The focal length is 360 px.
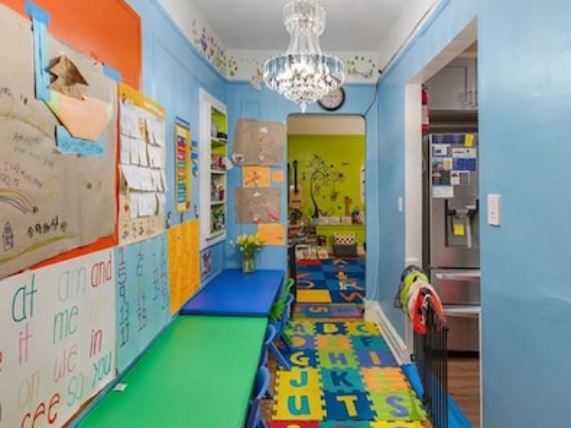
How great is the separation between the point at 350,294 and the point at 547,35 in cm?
384

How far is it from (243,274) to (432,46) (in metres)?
2.35

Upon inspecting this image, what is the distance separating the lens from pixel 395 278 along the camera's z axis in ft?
9.79

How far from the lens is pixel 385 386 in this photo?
249 centimetres

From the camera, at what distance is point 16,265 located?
3.25 ft

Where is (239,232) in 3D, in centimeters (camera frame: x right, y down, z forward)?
(-43, 16, 359)

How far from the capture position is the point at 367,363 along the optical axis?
281cm

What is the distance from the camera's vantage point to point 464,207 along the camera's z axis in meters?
2.75

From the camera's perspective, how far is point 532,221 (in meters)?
1.17

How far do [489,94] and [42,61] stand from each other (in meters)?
1.56

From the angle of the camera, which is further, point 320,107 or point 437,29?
point 320,107

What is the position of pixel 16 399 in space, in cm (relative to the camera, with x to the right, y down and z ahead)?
(-69, 47, 102)

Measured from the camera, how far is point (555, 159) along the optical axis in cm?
104

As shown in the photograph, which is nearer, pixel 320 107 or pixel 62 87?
pixel 62 87

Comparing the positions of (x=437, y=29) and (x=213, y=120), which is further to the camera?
(x=213, y=120)

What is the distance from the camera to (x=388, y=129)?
3112 millimetres

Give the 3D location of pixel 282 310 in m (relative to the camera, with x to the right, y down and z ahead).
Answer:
(-0.01, 0.72, 2.83)

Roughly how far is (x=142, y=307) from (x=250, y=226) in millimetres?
1894

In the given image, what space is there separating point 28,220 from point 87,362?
1.88ft

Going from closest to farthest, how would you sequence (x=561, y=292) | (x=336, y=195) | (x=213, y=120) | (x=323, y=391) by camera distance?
(x=561, y=292), (x=323, y=391), (x=213, y=120), (x=336, y=195)

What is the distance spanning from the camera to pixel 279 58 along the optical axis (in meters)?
2.04

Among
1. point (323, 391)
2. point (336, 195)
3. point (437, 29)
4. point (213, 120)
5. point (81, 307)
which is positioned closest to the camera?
point (81, 307)

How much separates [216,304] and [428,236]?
1.68 metres
